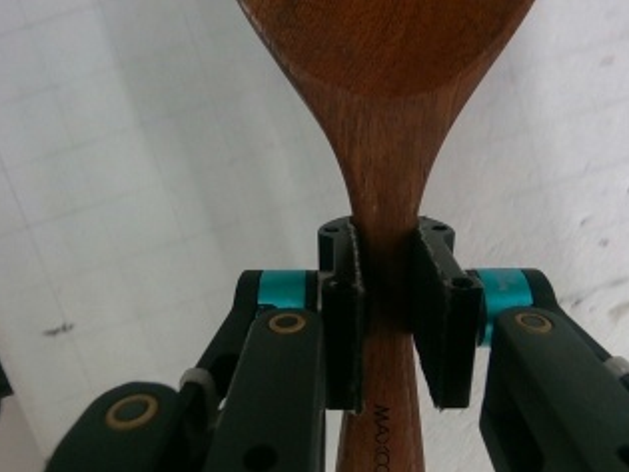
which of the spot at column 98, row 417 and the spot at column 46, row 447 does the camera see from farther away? spot at column 46, row 447
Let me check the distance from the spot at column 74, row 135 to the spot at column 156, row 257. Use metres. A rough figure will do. 0.05
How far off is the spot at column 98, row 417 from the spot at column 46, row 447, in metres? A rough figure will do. 0.13
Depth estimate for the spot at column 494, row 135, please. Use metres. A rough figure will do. 0.14
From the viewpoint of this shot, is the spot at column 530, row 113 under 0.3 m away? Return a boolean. True
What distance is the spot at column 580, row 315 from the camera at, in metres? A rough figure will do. 0.14
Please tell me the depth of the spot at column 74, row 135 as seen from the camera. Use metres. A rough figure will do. 0.14
